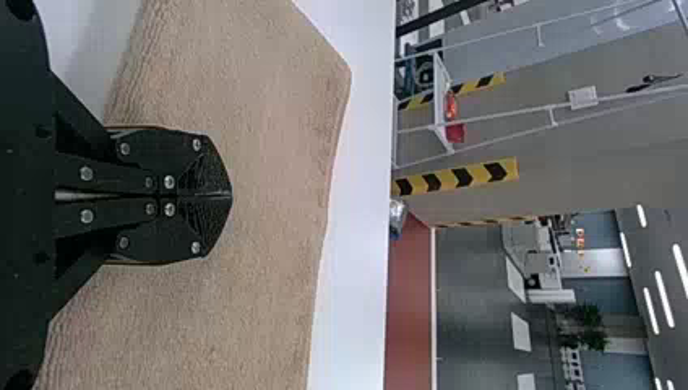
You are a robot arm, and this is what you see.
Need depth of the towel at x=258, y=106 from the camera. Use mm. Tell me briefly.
264mm.
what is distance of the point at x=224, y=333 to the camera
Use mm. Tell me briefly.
Roughly 212mm from the viewpoint.
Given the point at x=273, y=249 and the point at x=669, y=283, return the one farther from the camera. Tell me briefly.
Farther: the point at x=669, y=283
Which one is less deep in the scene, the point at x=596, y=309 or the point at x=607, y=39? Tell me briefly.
Looks like the point at x=607, y=39.
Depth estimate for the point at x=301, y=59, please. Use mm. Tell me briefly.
Roughly 316mm.
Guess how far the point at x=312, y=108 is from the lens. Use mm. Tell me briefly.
About 320mm.
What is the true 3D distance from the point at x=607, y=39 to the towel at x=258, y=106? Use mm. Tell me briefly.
Approximately 2368mm.
